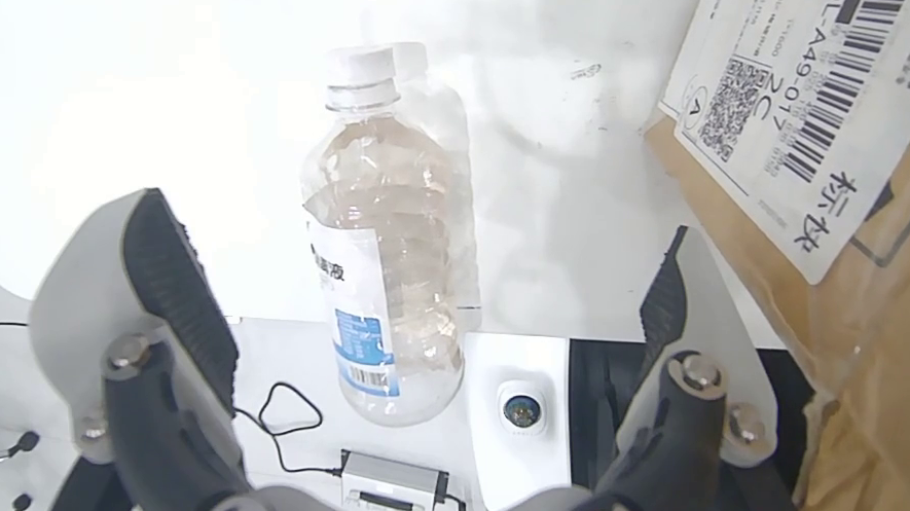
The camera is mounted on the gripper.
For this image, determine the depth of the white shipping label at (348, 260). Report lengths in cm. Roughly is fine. 21 cm
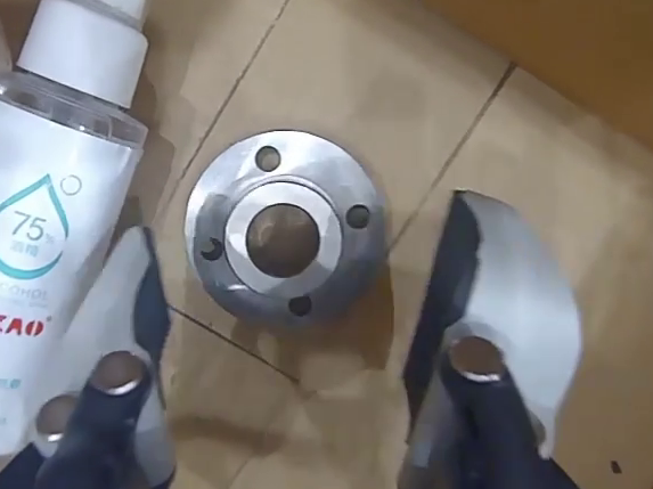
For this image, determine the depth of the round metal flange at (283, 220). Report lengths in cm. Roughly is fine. 15 cm
